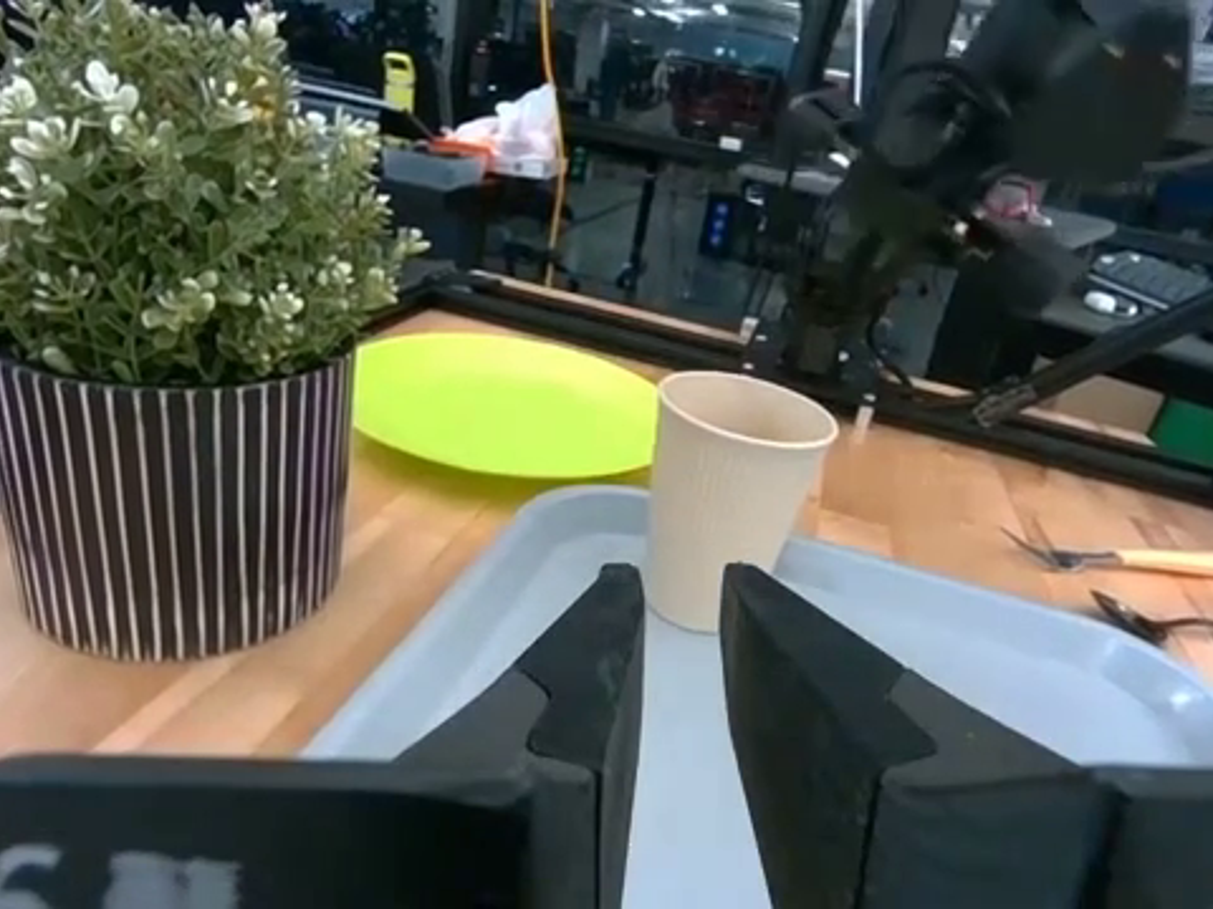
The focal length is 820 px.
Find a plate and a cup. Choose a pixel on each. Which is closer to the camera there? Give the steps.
Plate: at (504, 405), depth ≈ 60.6 cm
Cup: at (751, 496), depth ≈ 37.1 cm
Compare the depths: 37.1 < 60.6
Answer: cup
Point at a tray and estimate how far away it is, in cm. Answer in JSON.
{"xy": [1087, 690], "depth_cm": 41.4}
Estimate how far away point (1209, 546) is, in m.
0.608
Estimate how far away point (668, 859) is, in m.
0.286
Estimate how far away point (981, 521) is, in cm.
57.3
